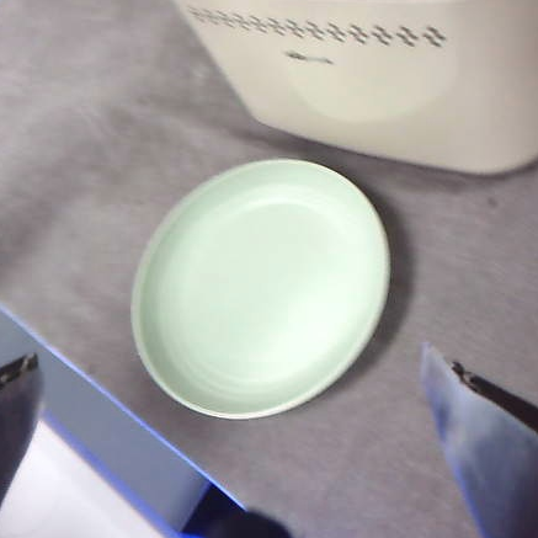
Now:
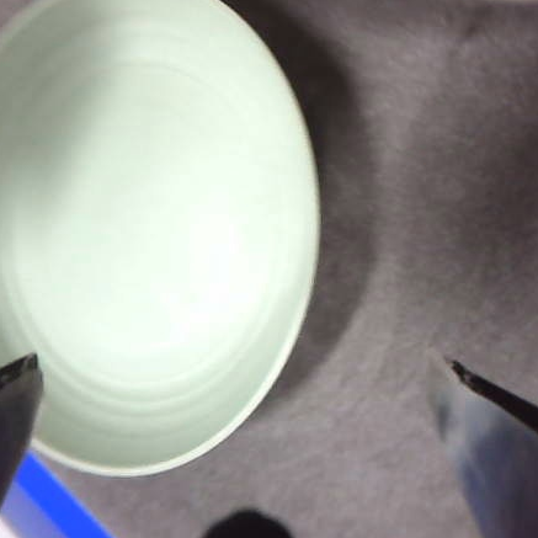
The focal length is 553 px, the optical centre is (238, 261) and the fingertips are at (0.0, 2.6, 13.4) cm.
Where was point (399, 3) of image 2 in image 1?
[421, 179]
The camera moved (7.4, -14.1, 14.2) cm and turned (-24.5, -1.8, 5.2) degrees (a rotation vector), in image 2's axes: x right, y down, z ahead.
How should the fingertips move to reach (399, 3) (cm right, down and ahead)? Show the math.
Same point in image 1: (421, 179)
Lens distortion: small
Without the rotation = (421, 179) rotated by (24.5, 1.8, -5.2) degrees = (455, -122)
Shift in y = -122 - 3 = -125 px
Pixels from centre = -122 - 261 = -383 px
Depth = (focal length * move down - pixels from centre * move ahead) / shift = (553 * (-14.1) - (-383) * 14.2) / (-125) = (-7797.3 - (-5438.6)) / (-125) = -2358.7 / (-125) = 18.9 cm
Right of the camera = (x - centre x) * depth / focal length = (399 - 238) * 18.9 / 553 = 5.5 cm
Down from the camera = (y - centre y) * depth / focal length = (3 - 261) * 18.9 / 553 = -8.8 cm
Offset = (right, down, depth) - fingertips = (5.5, -8.8, 18.9) - (0.0, 2.6, 13.4) = (5.5, -11.4, 5.5) cm
Between the fingers? no
